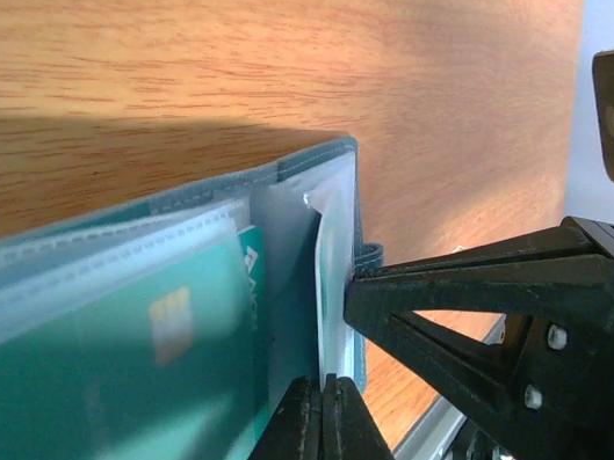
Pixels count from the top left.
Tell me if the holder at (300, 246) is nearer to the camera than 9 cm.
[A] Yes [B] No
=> [B] No
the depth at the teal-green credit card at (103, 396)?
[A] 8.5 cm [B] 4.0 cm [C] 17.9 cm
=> [A] 8.5 cm
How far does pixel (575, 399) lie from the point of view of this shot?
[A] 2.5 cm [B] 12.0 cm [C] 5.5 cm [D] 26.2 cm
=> [B] 12.0 cm
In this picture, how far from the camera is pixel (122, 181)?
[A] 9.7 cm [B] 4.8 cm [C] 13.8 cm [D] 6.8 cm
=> [A] 9.7 cm
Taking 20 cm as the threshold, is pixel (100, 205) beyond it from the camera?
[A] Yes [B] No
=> [B] No
